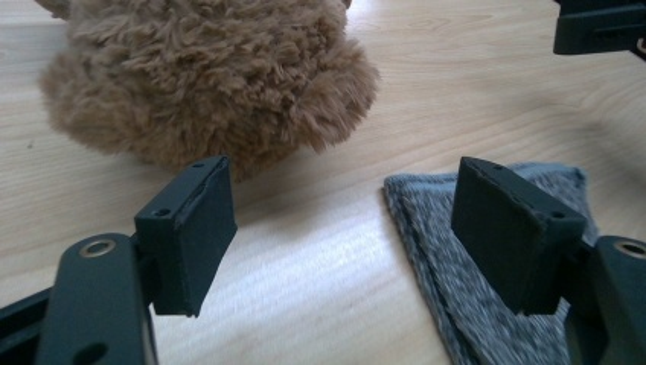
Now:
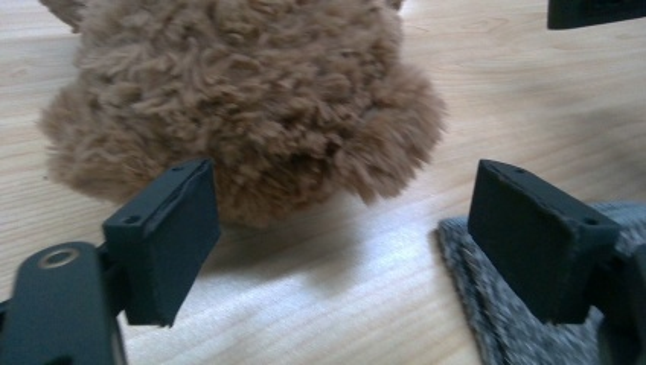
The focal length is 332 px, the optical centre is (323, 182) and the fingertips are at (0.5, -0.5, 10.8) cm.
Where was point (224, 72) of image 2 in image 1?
[198, 37]
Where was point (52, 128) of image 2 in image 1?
[49, 85]
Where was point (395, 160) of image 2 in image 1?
[336, 111]
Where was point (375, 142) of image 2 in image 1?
[320, 96]
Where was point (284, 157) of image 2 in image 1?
[247, 109]
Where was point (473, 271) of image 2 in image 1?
[410, 214]
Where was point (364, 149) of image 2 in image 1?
[312, 103]
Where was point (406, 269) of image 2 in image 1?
[356, 218]
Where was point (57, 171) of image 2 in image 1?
[57, 117]
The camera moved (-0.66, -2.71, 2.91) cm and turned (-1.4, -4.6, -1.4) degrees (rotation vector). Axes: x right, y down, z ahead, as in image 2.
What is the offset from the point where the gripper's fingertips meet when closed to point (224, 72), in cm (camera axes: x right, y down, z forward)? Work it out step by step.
Same point in image 1: (198, 37)
Lens distortion: small
Corrected for the turn = (198, 37) rotated by (1.4, 4.6, 1.4) degrees = (230, 29)
Parallax in y = 29 − 72 = -43 px
Pixels from centre = 29 − 182 = -153 px
Depth = (focal length × move down − pixels from centre × move ahead) ÷ parallax = (332 × (-2.71) − (-153) × 2.91) ÷ (-43) = (-899.72 − (-445.23)) ÷ (-43) = -454.49 ÷ (-43) = 10.6 cm
Right of the camera = (x − centre x) × depth ÷ focal length = (224 − 323) × 10.6 ÷ 332 = -3.2 cm
Down from the camera = (y − centre y) × depth ÷ focal length = (72 − 182) × 10.6 ÷ 332 = -3.5 cm
Offset = (right, down, depth) − fingertips = (-3.2, -3.5, 10.6) − (0.5, -0.5, 10.8) = (-3.7, -3.0, -0.2) cm
Between the fingers? no
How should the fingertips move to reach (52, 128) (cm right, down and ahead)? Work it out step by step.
Same point in image 1: (49, 85)
Lens distortion: small
Corrected for the turn = (49, 85) rotated by (1.4, 4.6, 1.4) degrees = (92, 76)
Parallax in y = 76 − 128 = -52 px
Pixels from centre = 76 − 182 = -106 px
Depth = (focal length × move down − pixels from centre × move ahead) ÷ parallax = (332 × (-2.71) − (-106) × 2.91) ÷ (-52) = (-899.72 − (-308.46)) ÷ (-52) = -591.26 ÷ (-52) = 11.4 cm
Right of the camera = (x − centre x) × depth ÷ focal length = (52 − 323) × 11.4 ÷ 332 = -9.3 cm
Down from the camera = (y − centre y) × depth ÷ focal length = (128 − 182) × 11.4 ÷ 332 = -1.9 cm
Offset = (right, down, depth) − fingertips = (-9.3, -1.9, 11.4) − (0.5, -0.5, 10.8) = (-9.8, -1.4, 0.6) cm
Between the fingers? no
